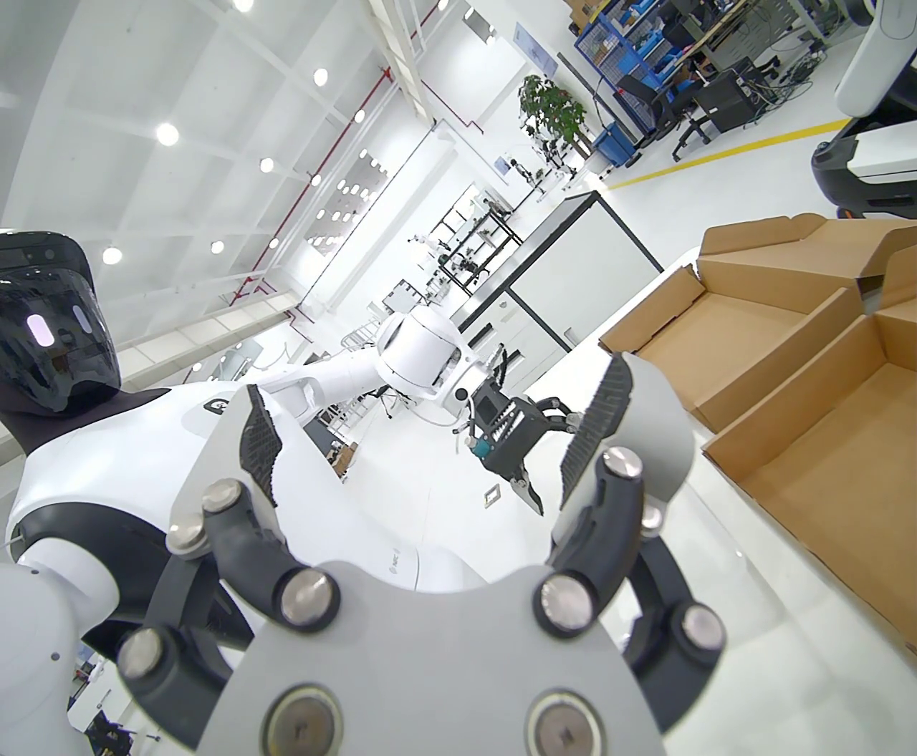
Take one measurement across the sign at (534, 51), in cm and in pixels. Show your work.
Real size ≈ 72.0 cm
Opposite edges: (514, 30), (554, 73)
Size in the image = √((554 − 514)² + (73 − 30)²) = 59 px
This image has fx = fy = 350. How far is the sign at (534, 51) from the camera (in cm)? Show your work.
Distance from the camera = focal length × real size / size in the image = 350 × 72.0 / 59 = 427.1 cm
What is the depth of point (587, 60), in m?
3.704
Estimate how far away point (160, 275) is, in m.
4.519
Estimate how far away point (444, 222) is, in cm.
552.0
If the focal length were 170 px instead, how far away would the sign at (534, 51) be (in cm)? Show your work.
Distance from the camera = focal length × real size / size in the image = 170 × 72.0 / 59 = 207.5 cm
